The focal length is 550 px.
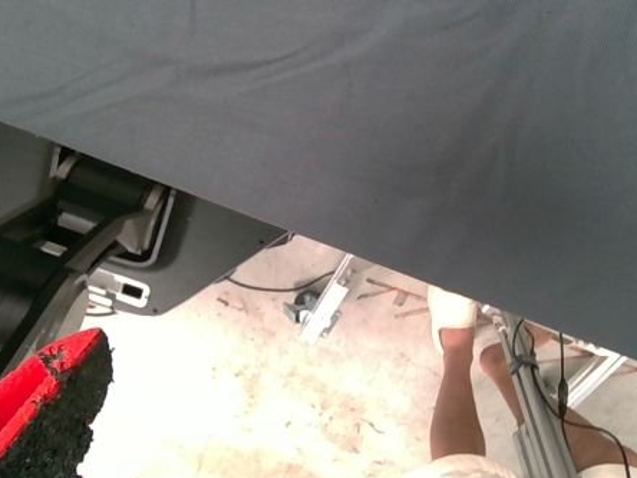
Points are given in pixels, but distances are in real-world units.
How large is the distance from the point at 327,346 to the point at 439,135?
4.092 feet

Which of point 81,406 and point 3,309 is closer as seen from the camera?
point 81,406

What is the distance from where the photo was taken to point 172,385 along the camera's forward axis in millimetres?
1492

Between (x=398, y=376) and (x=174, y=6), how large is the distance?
1.38 meters

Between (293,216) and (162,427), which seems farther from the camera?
(162,427)

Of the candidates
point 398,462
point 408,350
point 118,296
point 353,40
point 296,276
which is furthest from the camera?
point 398,462

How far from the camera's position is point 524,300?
30.8 cm

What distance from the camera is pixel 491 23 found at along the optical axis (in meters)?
0.24

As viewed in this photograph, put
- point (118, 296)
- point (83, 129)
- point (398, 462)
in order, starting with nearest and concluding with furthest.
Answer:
point (83, 129) < point (118, 296) < point (398, 462)

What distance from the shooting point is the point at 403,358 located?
58.62 inches

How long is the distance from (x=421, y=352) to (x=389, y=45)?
4.338ft

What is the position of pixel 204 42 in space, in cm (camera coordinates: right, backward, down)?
(-5.3, -24.9, -9.1)

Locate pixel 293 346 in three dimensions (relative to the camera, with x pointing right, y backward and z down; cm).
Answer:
(-6.4, -146.2, 27.8)

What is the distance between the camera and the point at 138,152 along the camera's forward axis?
0.28 metres

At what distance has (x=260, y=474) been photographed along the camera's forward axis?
5.319ft

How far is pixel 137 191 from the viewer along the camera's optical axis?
2.829 ft

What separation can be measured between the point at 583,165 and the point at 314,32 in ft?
0.48

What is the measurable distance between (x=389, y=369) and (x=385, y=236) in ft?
4.16

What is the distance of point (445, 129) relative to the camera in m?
0.26

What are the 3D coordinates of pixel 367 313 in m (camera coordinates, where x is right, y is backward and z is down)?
(0.128, -1.432, 0.189)

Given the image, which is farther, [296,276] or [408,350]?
[408,350]

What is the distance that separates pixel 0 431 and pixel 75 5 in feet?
0.75

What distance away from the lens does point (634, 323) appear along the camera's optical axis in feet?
1.02
